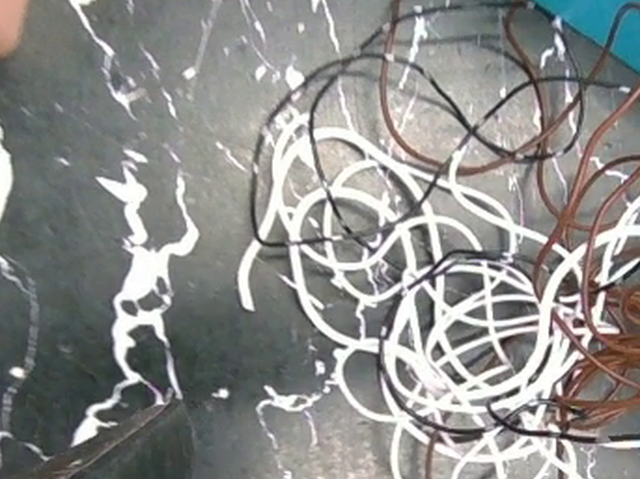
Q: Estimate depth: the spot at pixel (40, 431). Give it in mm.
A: roughly 257 mm
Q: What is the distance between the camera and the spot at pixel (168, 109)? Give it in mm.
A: roughly 263 mm
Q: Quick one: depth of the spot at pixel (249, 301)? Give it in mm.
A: roughly 261 mm
